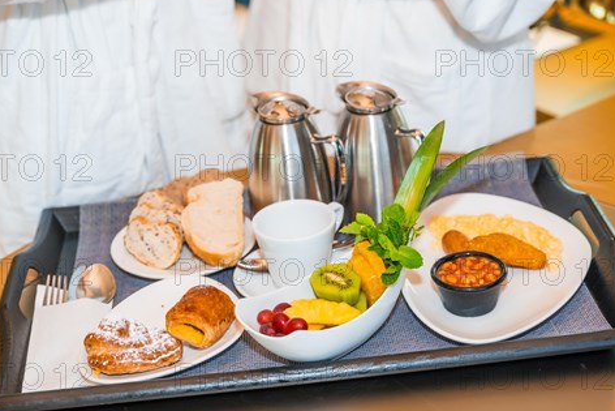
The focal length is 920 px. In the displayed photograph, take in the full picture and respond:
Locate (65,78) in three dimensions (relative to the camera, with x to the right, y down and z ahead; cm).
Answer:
(-44, -23, 166)

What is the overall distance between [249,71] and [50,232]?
758 mm

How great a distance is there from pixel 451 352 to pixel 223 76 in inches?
38.6

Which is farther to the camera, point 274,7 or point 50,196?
point 274,7

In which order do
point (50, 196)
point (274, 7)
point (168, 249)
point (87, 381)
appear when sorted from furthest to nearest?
point (274, 7) → point (50, 196) → point (168, 249) → point (87, 381)

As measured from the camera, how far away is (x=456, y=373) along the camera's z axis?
3.65 ft

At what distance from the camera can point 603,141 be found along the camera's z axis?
166 centimetres

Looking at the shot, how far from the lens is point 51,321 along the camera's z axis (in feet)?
4.06

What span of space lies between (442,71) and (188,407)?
950 mm

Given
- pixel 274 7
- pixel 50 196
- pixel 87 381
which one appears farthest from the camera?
pixel 274 7

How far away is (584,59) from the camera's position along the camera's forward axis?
327 cm

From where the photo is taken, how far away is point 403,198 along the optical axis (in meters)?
1.26

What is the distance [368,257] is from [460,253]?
0.16 metres

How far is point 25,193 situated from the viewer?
1.63m

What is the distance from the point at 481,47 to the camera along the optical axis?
1.80 meters

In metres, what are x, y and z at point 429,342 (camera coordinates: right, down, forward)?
(0.15, 0.17, 1.16)

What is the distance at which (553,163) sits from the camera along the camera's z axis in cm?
153

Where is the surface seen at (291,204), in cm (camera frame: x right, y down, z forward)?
(-2, 0, 130)

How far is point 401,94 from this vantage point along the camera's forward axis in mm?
1845

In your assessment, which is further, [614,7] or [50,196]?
[614,7]

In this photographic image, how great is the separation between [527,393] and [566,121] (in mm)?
797

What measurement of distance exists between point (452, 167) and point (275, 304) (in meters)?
0.31

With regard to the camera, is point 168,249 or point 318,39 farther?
point 318,39
